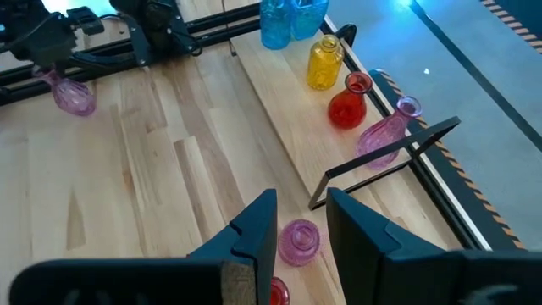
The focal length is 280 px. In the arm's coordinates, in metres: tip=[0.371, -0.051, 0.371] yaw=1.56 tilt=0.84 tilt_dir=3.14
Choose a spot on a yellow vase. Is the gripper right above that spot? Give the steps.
Yellow vase: pixel (326, 58)
Where the gripper would land: (285, 270)
Offset right in the image ≈ 0.072 m
Offset up in the image ≈ 0.336 m
Image right, in the arm's axes = (cos(yaw), sin(yaw)) = (cos(1.56), sin(1.56)) = (0.011, 1.000)
Image up, in the arm's axes = (-sin(yaw), cos(yaw)) = (-1.000, 0.011)
Move = offset right × image right + offset up × image up = 0.072 × (0.011, 1.000) + 0.336 × (-1.000, 0.011) = (-0.335, 0.076) m
New position = tip + move = (0.371, -0.051) + (-0.335, 0.076) = (0.036, 0.025) m
Length of the move = √((-0.335)² + 0.076²) = 0.344 m
Lined up (within 0.02 m)? 0.344 ≥ 0.02, so no
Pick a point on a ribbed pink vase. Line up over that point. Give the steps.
Ribbed pink vase: pixel (300, 235)
Where the gripper would land: (285, 270)
Offset right in the image ≈ 0.017 m
Offset up in the image ≈ 0.034 m
Image right, in the arm's axes = (cos(yaw), sin(yaw)) = (cos(1.56), sin(1.56)) = (0.011, 1.000)
Image up, in the arm's axes = (-sin(yaw), cos(yaw)) = (-1.000, 0.011)
Move = offset right × image right + offset up × image up = 0.017 × (0.011, 1.000) + 0.034 × (-1.000, 0.011) = (-0.034, 0.017) m
New position = tip + move = (0.371, -0.051) + (-0.034, 0.017) = (0.337, -0.034) m
Length of the move = √((-0.034)² + 0.017²) = 0.038 m
Lined up before moving (within 0.02 m)? 0.038 ≥ 0.02, so no
